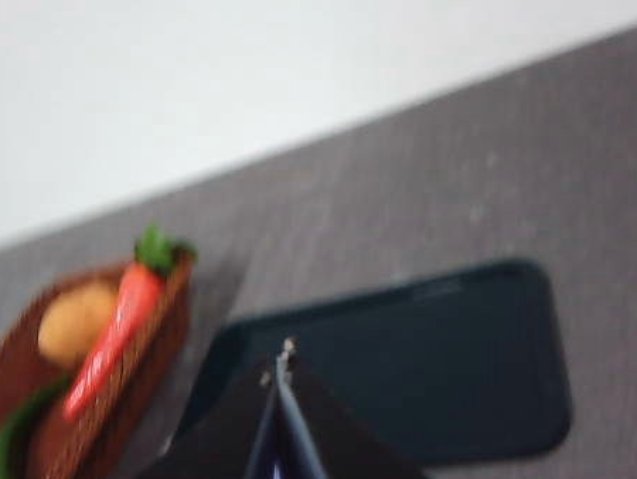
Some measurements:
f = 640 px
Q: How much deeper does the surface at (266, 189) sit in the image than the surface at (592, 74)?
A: around 0.115 m
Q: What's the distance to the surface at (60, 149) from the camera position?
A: around 0.885 m
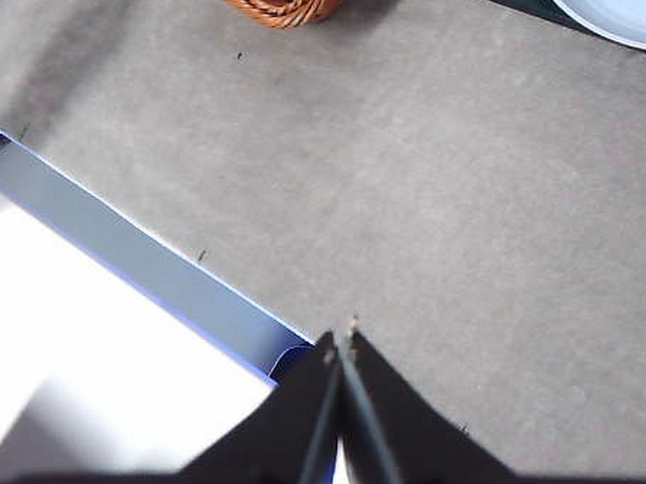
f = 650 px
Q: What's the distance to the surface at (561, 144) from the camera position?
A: around 0.391 m
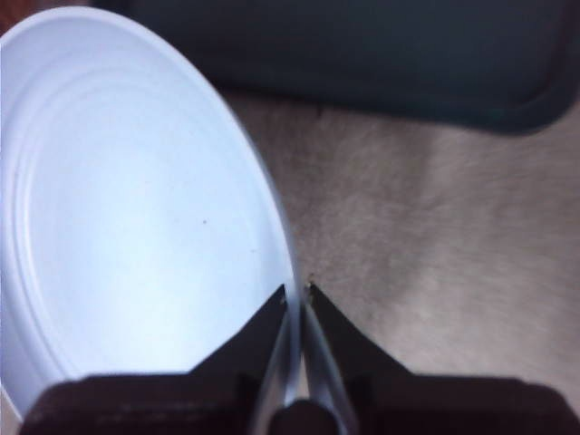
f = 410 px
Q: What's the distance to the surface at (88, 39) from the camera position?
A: around 0.145 m
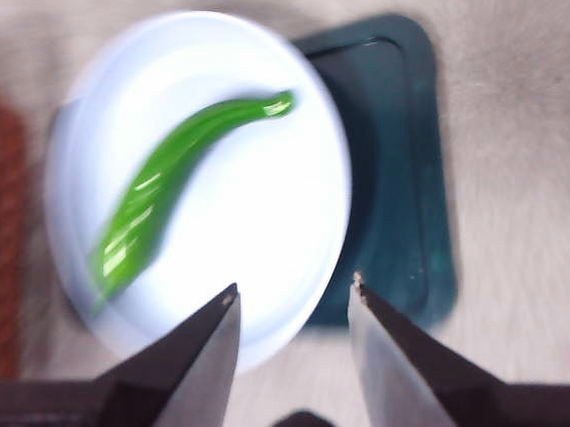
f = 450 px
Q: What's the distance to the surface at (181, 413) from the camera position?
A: around 0.082 m
